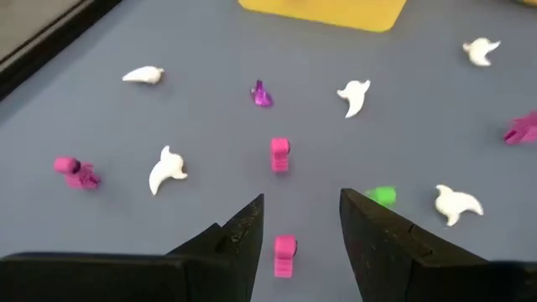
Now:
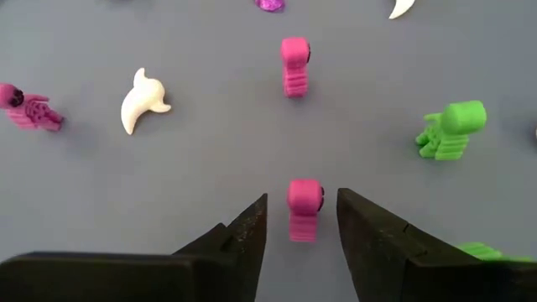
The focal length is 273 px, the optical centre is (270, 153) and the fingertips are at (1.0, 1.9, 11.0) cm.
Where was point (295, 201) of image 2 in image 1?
[278, 249]
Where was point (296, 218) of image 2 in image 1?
[278, 260]
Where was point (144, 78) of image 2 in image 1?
[169, 154]
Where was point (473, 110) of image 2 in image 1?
[388, 193]
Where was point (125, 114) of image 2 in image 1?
[152, 180]
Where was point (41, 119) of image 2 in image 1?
[87, 181]
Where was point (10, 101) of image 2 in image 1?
[72, 170]
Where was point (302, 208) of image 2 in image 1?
[283, 253]
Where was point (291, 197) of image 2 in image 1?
[275, 246]
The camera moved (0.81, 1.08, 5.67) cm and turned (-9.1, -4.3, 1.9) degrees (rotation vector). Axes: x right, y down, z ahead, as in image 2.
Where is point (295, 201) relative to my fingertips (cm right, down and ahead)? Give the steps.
Match in image 1: (278, 249)
Lens distortion: small
Corrected for the turn = (278, 249) rotated by (9.1, 4.3, -1.9) degrees = (300, 202)
Disparity in x = 300 - 295 = 5 px, too small to triangulate
Depth: about 9.2 cm
Right of the camera = (x - centre x) * depth / focal length = (295 - 270) * 9.2 / 273 = 0.8 cm
Down from the camera = (y - centre y) * depth / focal length = (201 - 153) * 9.2 / 273 = 1.6 cm
Offset = (right, down, depth) - fingertips = (0.8, 1.6, 9.2) - (1.0, 1.9, 11.0) = (-0.2, -0.3, -1.8) cm
Between the fingers? yes
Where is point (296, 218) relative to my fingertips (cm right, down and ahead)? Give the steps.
Match in image 1: (278, 260)
Lens distortion: small
Corrected for the turn = (278, 260) rotated by (9.1, 4.3, -1.9) degrees = (300, 212)
Disparity in y = 212 - 218 = -6 px, too small to triangulate
Depth: about 9.8 cm
Right of the camera = (x - centre x) * depth / focal length = (296 - 270) * 9.8 / 273 = 0.9 cm
Down from the camera = (y - centre y) * depth / focal length = (218 - 153) * 9.8 / 273 = 2.3 cm
Offset = (right, down, depth) - fingertips = (0.9, 2.3, 9.8) - (1.0, 1.9, 11.0) = (-0.1, 0.4, -1.2) cm
Between the fingers? yes
